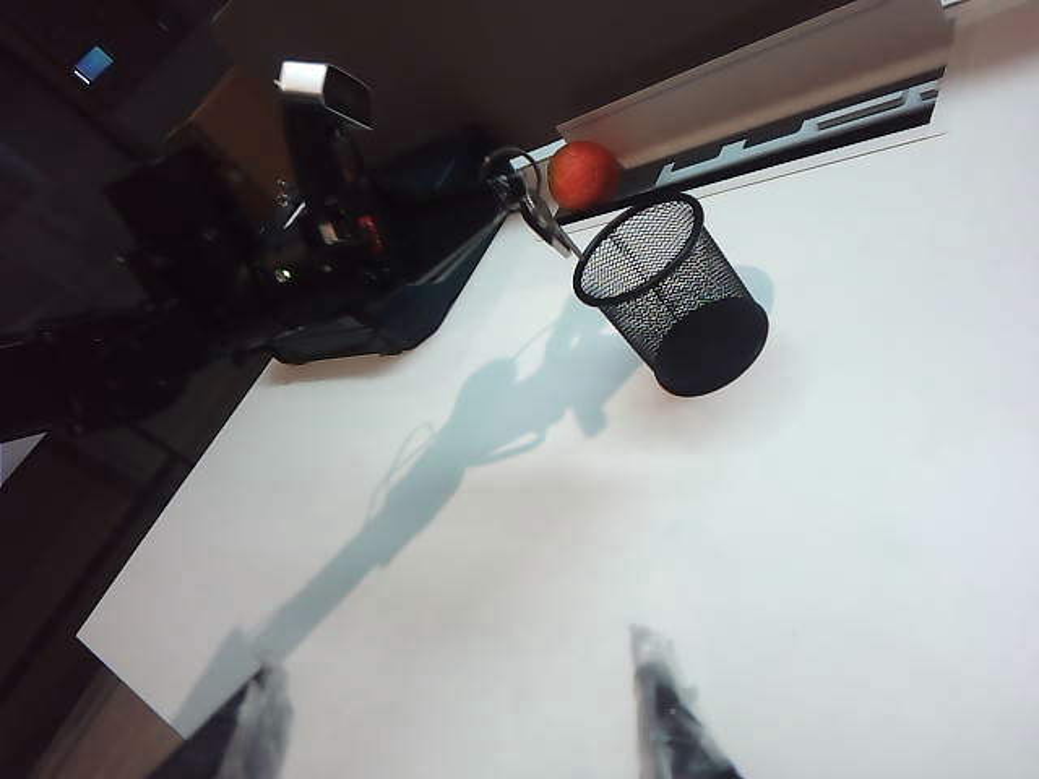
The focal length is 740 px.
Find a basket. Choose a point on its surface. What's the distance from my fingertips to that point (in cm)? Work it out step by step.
Where the fingertips would meet: pixel (459, 674), depth: about 9.6 cm
Basket: pixel (668, 297), depth: about 43.3 cm
Ahead = object depth - fingertip depth = 43.3 - 9.6 = 33.7 cm
Right of the fingertips: about 9.1 cm
Down from the fingertips: about -9.0 cm
Total distance = sqrt(ahead^2 + right^2 + down^2) = sqrt(33.7^2 + 9.1^2 + (-9.0)^2) = 36.0 cm
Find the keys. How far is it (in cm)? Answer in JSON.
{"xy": [528, 192], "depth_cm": 41.0}
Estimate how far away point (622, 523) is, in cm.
45.5
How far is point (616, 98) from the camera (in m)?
0.76
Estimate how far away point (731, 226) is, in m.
0.57
